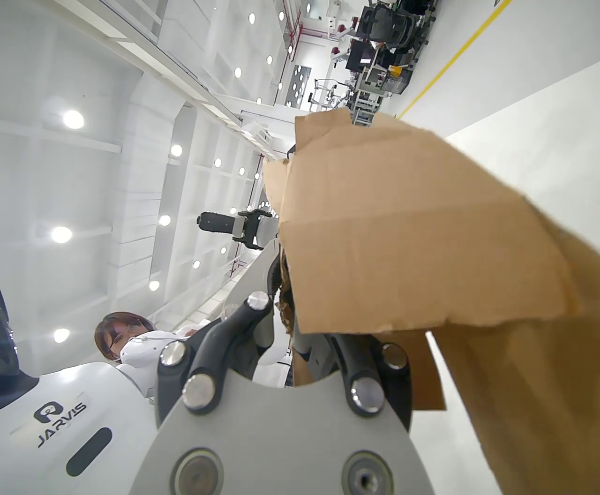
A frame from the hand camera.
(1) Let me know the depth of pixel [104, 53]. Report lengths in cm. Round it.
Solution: 281 cm.
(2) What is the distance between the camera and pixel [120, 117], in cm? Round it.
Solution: 333 cm.
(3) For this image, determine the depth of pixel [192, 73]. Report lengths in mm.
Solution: 3670 mm.
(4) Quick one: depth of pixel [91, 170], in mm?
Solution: 3219 mm.
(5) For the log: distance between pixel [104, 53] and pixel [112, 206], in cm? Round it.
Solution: 226 cm.
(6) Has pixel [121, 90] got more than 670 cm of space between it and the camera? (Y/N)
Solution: N.
